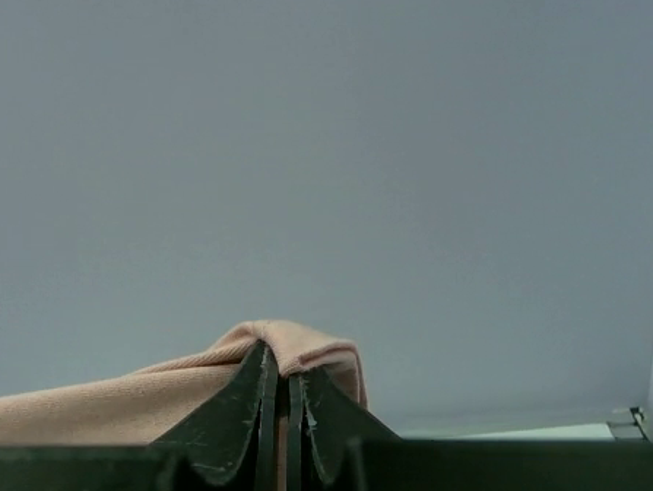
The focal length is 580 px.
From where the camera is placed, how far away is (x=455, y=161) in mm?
699

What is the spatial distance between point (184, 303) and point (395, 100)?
1.330 feet

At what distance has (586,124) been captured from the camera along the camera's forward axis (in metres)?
0.67

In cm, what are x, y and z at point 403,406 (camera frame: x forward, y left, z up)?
(90.5, -12.1, -25.4)

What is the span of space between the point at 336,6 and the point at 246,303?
40.8 centimetres

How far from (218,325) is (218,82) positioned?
1.165ft

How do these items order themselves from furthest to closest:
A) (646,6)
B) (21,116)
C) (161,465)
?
(21,116) → (646,6) → (161,465)

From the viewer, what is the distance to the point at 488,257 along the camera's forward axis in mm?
765

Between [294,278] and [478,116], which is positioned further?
[294,278]

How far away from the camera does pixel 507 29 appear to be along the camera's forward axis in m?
0.62

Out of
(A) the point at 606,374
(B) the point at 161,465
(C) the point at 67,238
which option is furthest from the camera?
(A) the point at 606,374

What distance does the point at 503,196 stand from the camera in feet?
2.36

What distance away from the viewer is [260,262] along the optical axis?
2.555 ft

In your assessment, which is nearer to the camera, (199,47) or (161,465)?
(161,465)

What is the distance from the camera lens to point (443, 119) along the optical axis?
26.49 inches

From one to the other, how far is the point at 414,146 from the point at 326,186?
0.377ft

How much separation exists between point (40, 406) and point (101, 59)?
1.836 ft

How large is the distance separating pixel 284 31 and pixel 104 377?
61.0cm

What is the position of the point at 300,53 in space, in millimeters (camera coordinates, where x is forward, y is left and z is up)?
(638, 30, 210)

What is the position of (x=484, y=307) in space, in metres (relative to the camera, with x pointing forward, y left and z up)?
(0.804, -0.215, -0.086)

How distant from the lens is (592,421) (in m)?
0.90

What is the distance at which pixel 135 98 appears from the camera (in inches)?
26.19
